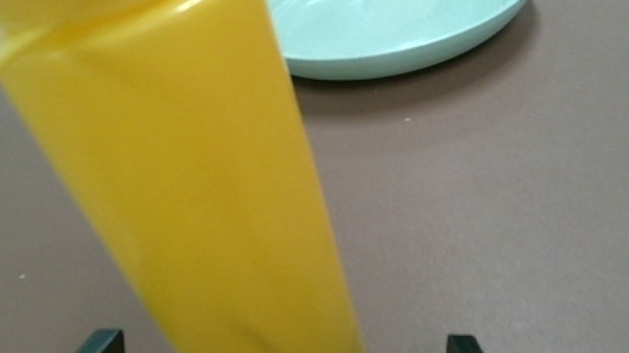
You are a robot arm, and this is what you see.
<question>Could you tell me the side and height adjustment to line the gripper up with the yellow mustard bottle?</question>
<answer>Left 2 cm and up 8 cm</answer>
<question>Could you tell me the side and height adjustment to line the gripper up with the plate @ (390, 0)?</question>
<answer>Right 6 cm and up 13 cm</answer>
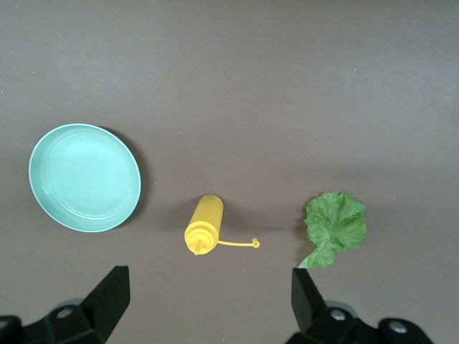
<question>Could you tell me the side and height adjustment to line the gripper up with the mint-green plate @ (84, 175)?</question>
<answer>Left 25 cm and up 2 cm</answer>
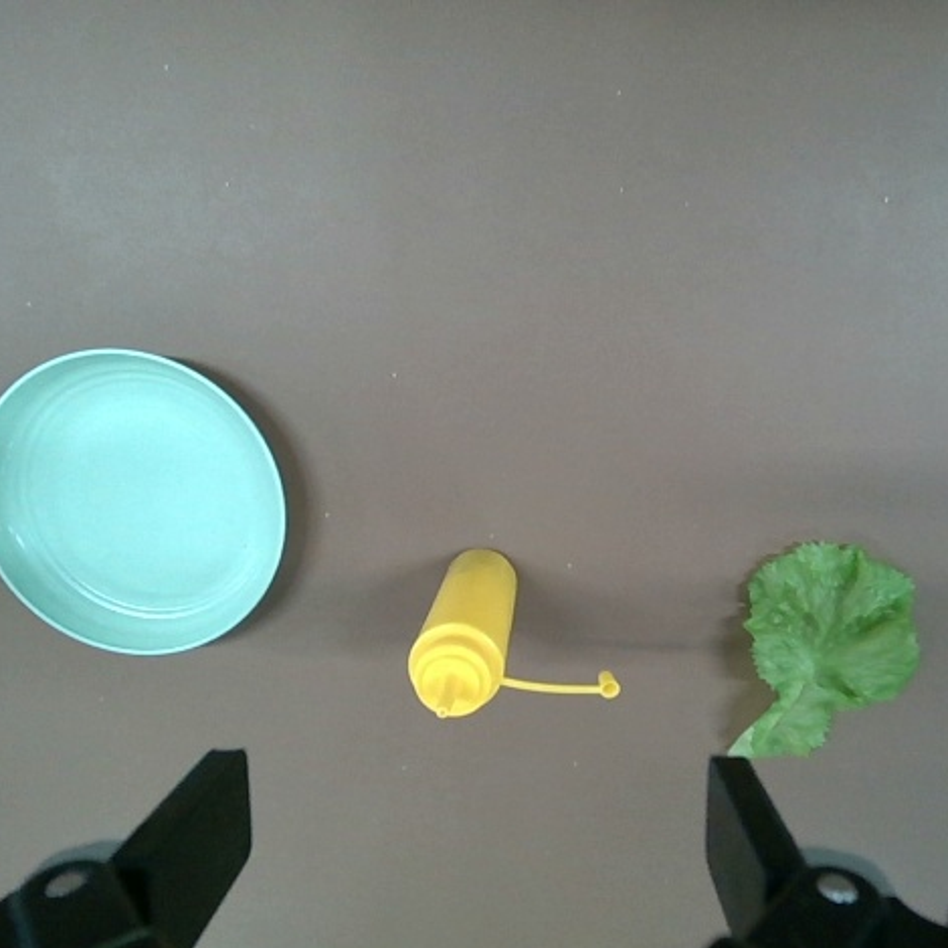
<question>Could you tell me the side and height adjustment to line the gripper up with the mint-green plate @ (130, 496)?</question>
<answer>Left 25 cm and up 1 cm</answer>
